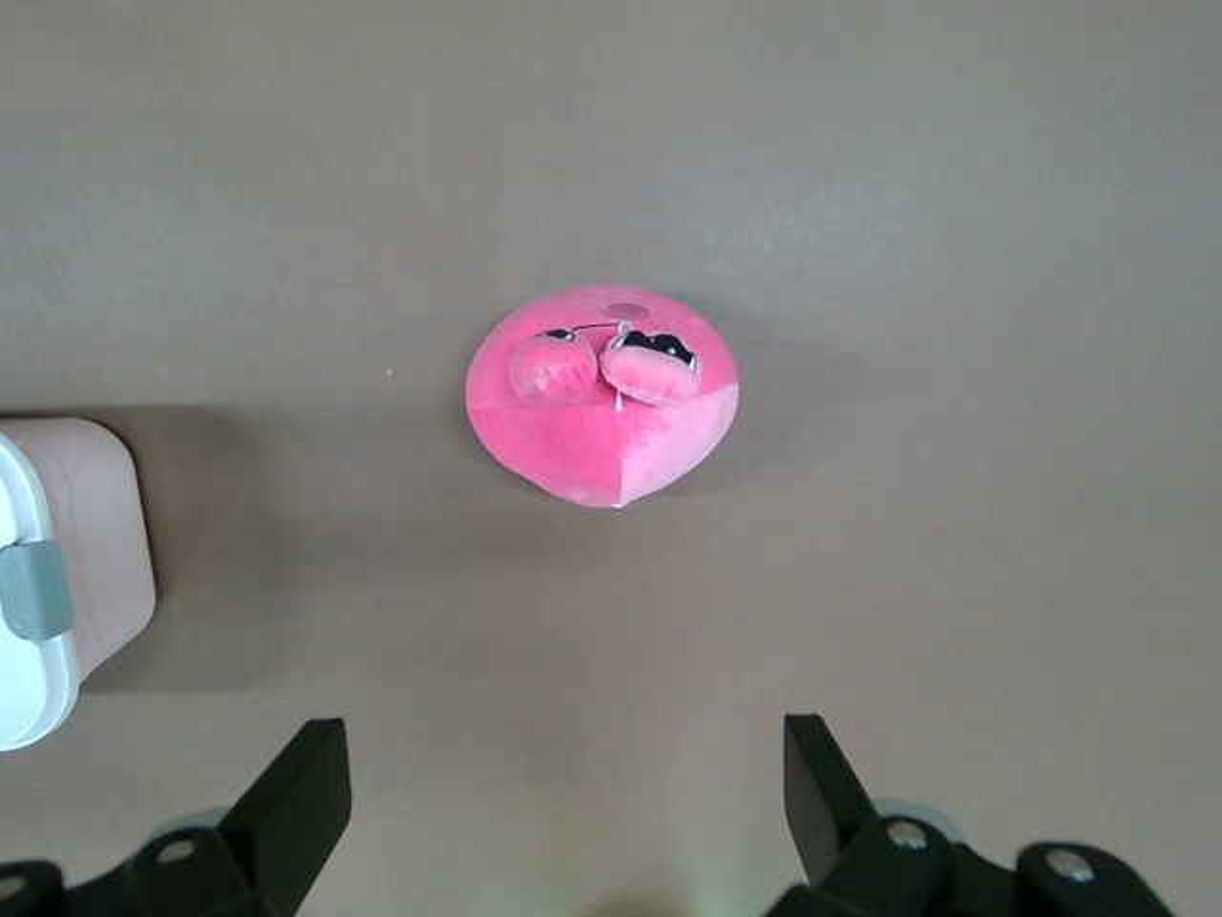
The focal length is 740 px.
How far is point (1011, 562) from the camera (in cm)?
60.6
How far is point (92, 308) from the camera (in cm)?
59.3
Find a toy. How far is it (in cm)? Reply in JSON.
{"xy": [606, 400], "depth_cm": 43.2}
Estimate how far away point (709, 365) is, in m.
0.481
